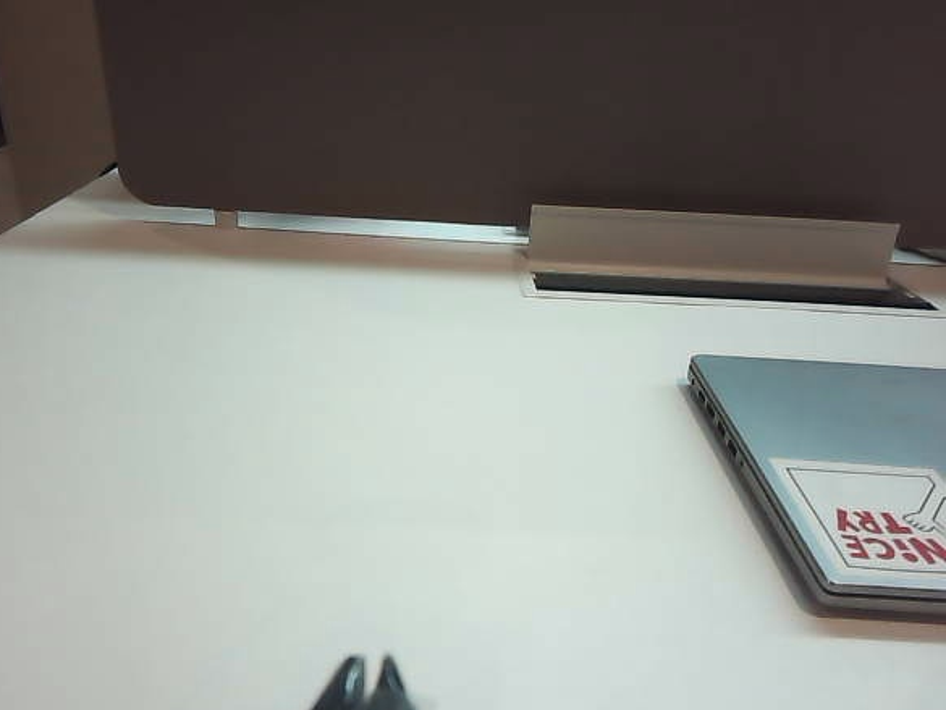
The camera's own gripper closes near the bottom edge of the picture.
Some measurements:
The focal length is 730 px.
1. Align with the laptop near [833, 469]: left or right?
Right
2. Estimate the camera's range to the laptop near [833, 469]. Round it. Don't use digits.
Forty centimetres
